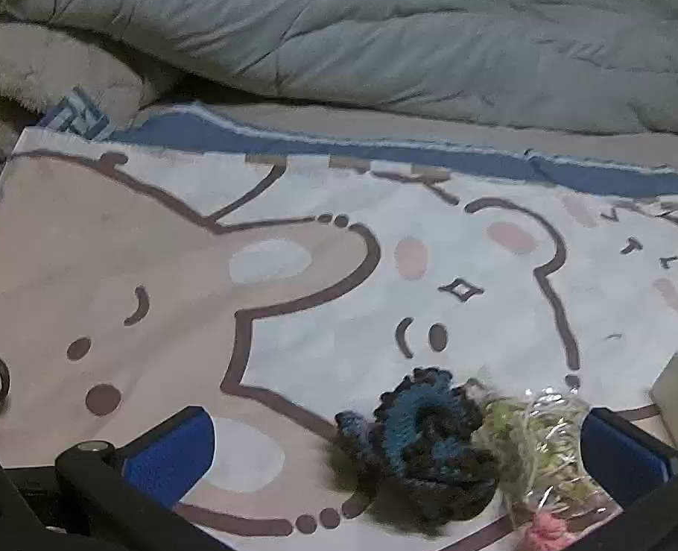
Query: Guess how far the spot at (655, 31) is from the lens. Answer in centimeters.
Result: 74.8 cm.
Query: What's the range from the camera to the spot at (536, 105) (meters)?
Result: 0.704 m.
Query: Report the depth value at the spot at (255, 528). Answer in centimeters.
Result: 28.7 cm.
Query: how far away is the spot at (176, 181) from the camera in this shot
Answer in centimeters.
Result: 48.6 cm.
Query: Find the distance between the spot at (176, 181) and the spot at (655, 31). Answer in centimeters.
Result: 78.1 cm.
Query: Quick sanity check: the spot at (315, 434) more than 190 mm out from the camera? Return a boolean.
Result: True
